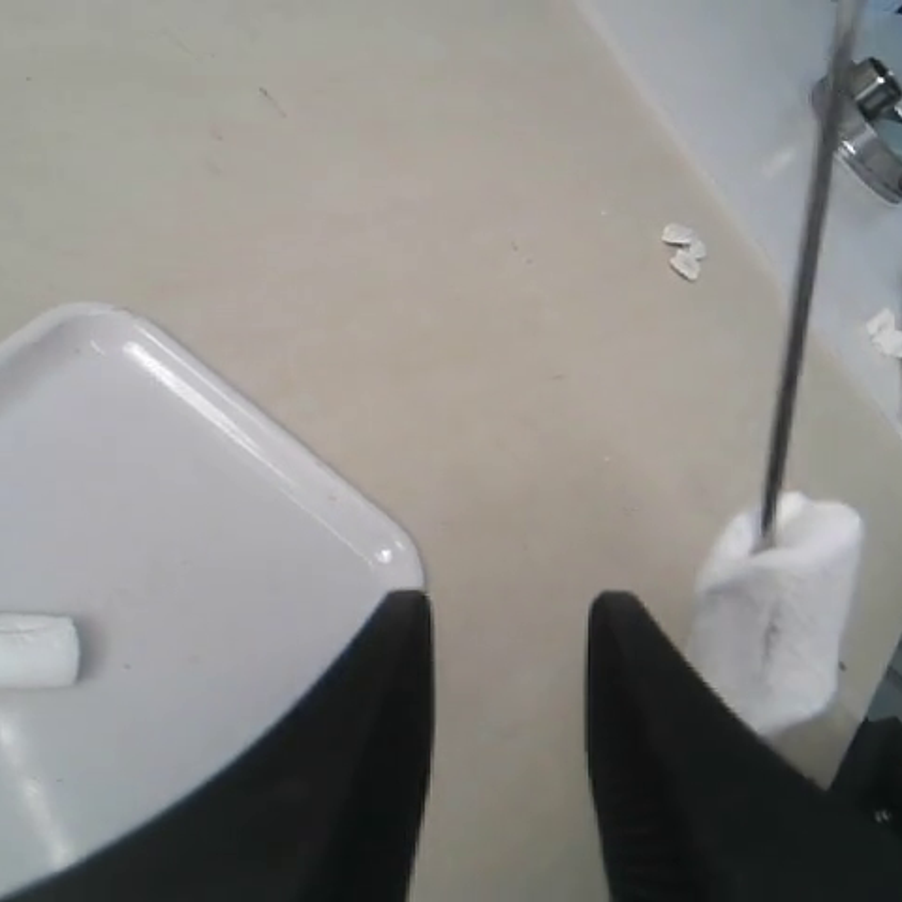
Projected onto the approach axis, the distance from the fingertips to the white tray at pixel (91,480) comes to 22.5 centimetres.
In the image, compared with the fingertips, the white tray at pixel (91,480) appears higher.
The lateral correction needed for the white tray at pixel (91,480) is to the left.
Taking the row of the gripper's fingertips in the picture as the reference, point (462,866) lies below it.
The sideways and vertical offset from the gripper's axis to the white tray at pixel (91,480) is 16.2 centimetres to the left and 8.0 centimetres down.
